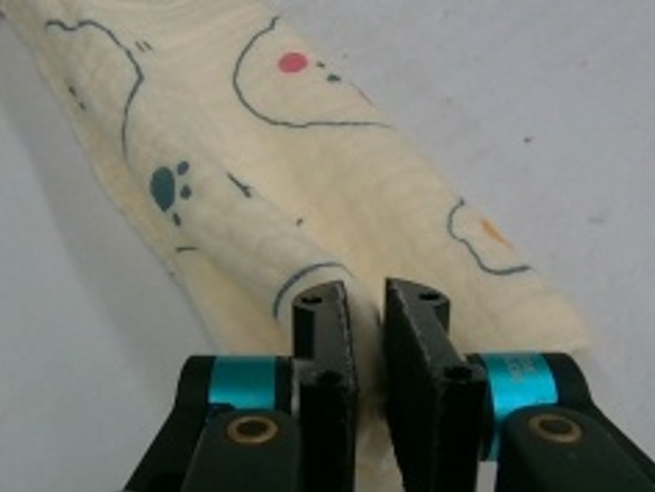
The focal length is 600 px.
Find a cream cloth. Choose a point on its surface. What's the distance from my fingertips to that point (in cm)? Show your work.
Where the fingertips would meet: at (348, 357), depth ≈ 11.2 cm
Cream cloth: at (265, 176), depth ≈ 16.0 cm
Forward = object depth − fingertip depth = 16.0 − 11.2 = 4.8 cm
Right of the fingertips ≈ -1.8 cm
Down from the fingertips ≈ -4.4 cm
Straight-line distance = √(forward² + right² + down²) = √(4.8² + (-1.8)² + (-4.4)²) = 6.8 cm
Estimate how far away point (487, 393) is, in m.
0.079
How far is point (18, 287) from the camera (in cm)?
16.9
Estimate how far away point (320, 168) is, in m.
0.158
